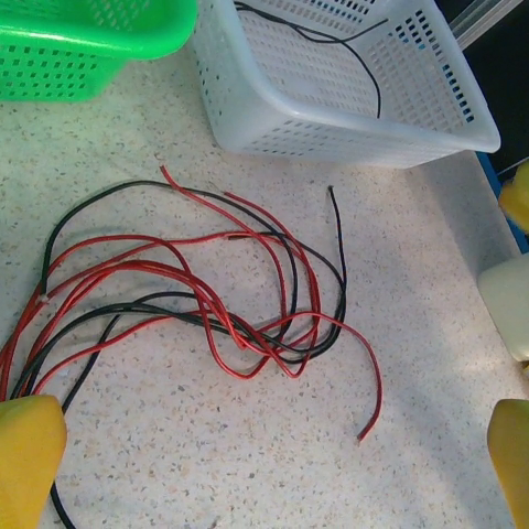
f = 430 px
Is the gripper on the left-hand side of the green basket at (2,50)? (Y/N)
N.

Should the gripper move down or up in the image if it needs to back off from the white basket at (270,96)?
Down.

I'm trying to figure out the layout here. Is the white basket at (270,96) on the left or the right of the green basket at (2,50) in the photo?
Right.

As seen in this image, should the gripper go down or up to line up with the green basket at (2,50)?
Up.

